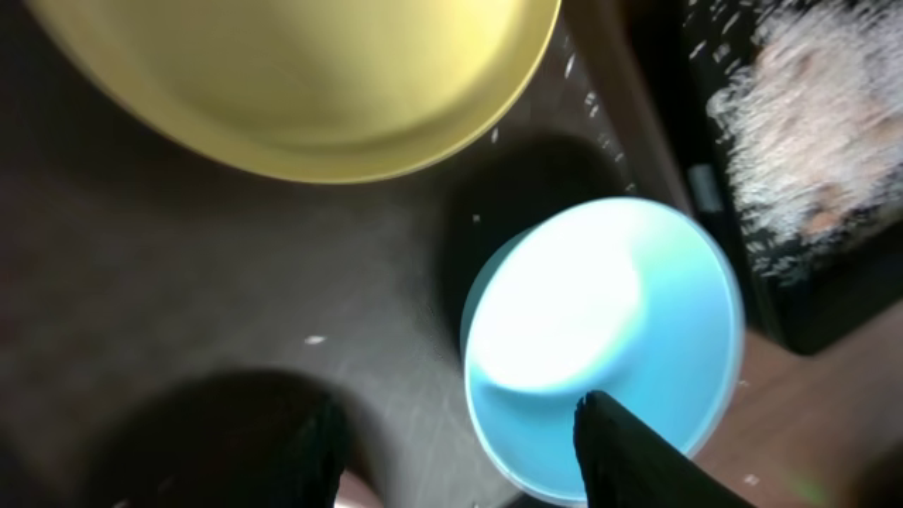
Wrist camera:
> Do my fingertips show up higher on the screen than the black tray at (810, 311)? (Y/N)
N.
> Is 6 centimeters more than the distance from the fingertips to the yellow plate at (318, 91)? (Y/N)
N
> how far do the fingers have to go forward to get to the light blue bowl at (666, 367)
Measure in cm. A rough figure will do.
Approximately 10 centimeters.
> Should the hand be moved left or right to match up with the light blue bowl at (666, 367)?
The answer is right.
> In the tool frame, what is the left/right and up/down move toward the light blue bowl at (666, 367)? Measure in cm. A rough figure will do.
The gripper should go 10 centimeters to the right and 7 centimeters down.
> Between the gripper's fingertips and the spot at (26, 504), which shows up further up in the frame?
The gripper's fingertips are further up in the frame.
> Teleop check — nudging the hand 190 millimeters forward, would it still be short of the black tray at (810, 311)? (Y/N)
N
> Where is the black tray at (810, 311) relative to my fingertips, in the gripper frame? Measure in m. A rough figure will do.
The TCP reaches the black tray at (810, 311) after a tool-frame translation of 0.19 meters to the right, 0.06 meters down and 0.13 meters forward.
